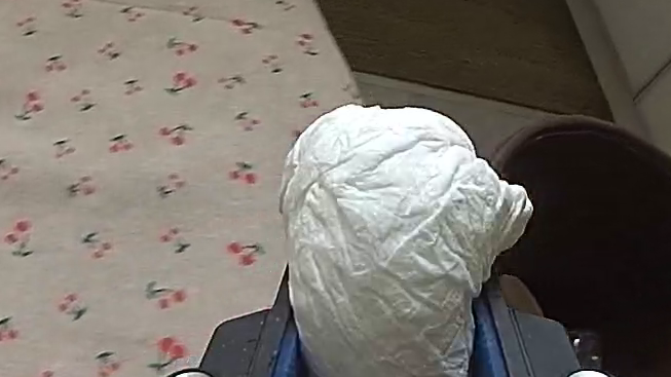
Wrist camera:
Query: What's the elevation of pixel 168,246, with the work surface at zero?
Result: It's 0 mm up.
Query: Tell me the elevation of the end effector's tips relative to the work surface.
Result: I'd estimate 165 mm.
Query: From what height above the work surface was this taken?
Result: The camera is at 277 mm.
